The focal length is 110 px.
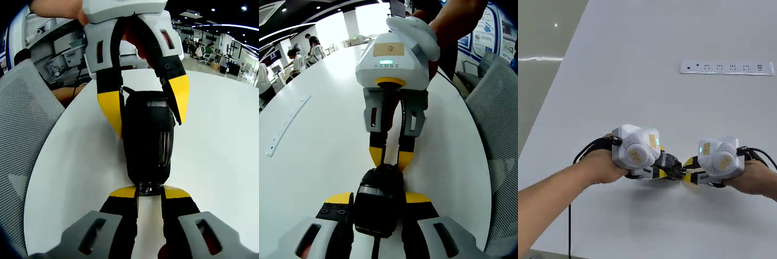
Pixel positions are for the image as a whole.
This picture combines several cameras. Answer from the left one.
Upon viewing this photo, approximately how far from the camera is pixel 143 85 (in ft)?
1.035

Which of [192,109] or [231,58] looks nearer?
[192,109]

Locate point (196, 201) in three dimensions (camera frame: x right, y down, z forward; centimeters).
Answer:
(7.5, 8.5, 9.7)

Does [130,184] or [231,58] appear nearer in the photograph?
[130,184]

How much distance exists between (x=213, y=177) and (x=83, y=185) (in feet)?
0.574

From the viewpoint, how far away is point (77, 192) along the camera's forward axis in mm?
125

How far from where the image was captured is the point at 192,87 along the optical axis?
29.2 cm

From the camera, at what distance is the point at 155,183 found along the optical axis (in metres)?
0.103

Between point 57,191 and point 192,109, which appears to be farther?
point 192,109

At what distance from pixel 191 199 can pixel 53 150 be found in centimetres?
22.6

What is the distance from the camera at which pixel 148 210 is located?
0.102 metres

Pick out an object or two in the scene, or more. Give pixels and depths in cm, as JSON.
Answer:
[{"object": "tape measure", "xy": [148, 140], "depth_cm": 9.1}]

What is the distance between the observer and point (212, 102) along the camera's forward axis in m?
0.230

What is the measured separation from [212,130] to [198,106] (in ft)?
0.242

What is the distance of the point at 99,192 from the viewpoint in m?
0.125

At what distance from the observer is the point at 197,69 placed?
2.787 m

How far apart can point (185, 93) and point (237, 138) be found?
16.4cm

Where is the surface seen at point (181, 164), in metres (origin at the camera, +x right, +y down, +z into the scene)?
(0.068, 0.047, 0.137)
